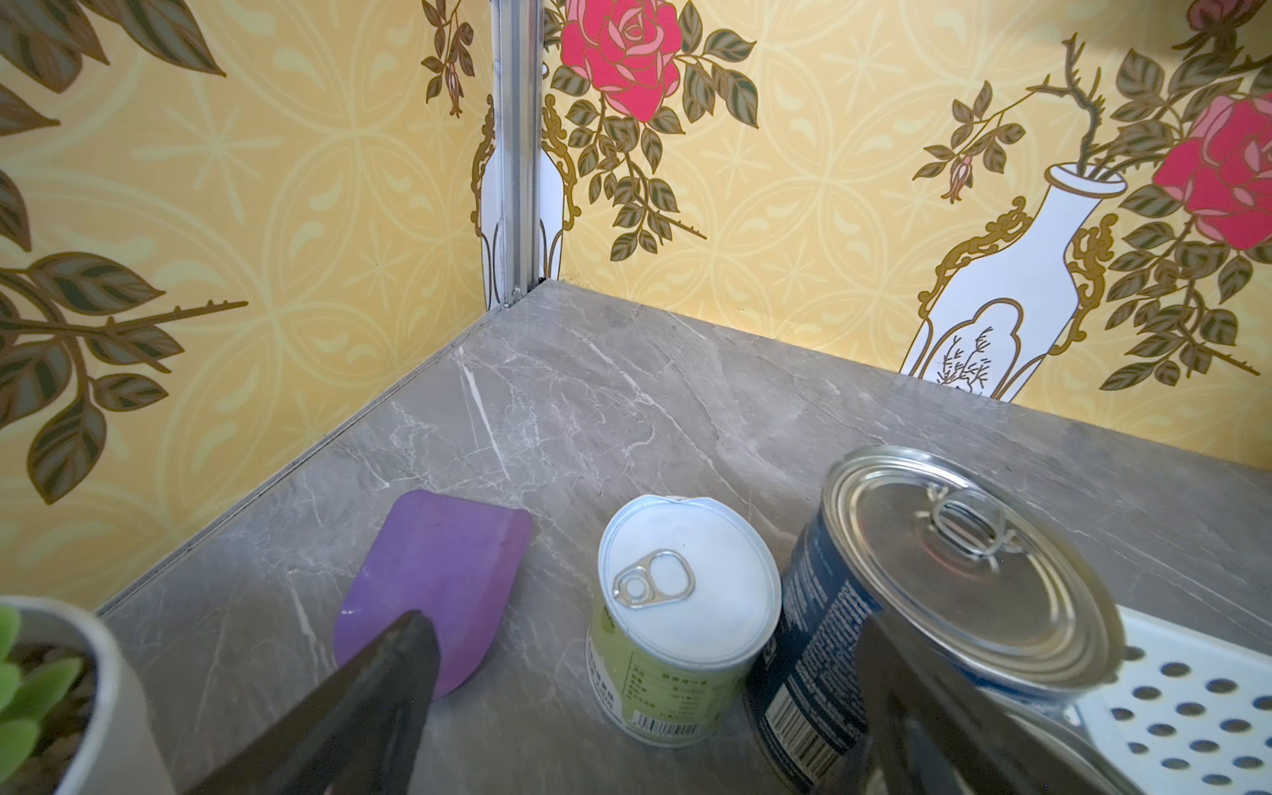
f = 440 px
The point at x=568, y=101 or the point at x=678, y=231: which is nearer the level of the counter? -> point at x=678, y=231
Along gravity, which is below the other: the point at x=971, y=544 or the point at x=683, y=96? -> point at x=971, y=544
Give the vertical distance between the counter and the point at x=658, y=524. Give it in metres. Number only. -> 0.061
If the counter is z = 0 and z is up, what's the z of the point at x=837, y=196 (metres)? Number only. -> 0.144
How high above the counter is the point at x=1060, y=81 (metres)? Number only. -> 0.259
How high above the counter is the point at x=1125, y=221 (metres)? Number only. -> 0.173
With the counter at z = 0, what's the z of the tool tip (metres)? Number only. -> 0.122
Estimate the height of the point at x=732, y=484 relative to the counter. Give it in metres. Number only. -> 0.000
